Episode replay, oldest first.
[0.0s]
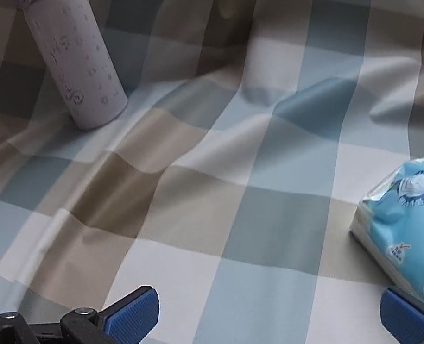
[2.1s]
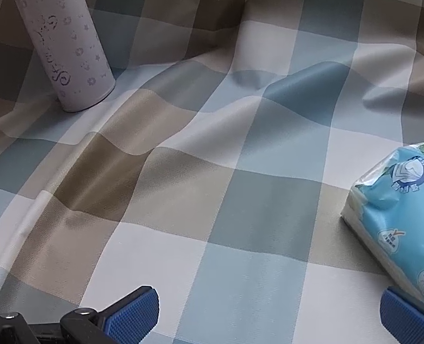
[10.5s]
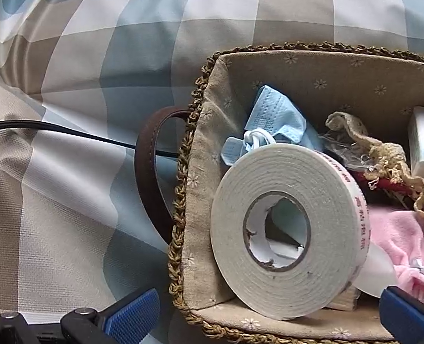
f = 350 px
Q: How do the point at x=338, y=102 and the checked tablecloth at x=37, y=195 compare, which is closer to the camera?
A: the checked tablecloth at x=37, y=195
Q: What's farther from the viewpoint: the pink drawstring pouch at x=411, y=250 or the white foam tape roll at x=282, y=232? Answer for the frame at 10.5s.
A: the white foam tape roll
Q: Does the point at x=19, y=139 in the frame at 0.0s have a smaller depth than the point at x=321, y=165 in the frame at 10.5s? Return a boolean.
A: false
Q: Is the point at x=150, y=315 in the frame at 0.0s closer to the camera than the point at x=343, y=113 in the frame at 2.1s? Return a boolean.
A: true
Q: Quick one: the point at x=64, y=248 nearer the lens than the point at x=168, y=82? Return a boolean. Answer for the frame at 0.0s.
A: true
